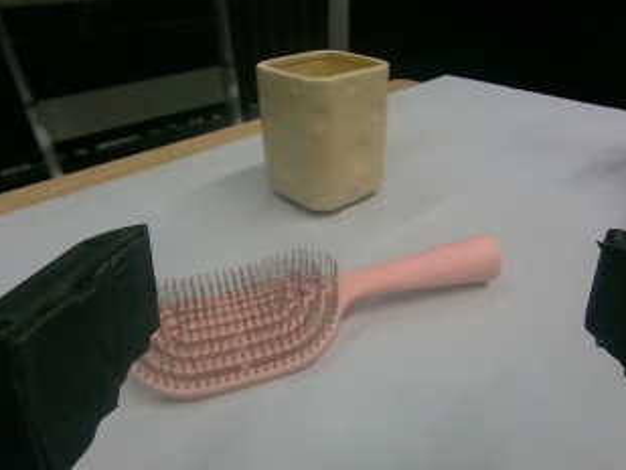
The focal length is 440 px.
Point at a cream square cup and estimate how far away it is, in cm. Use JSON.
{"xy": [323, 128], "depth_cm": 31.7}
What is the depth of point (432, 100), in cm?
62.0
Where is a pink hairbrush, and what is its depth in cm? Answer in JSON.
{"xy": [286, 306], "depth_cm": 25.1}
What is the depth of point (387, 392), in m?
0.221
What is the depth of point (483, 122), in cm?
54.4
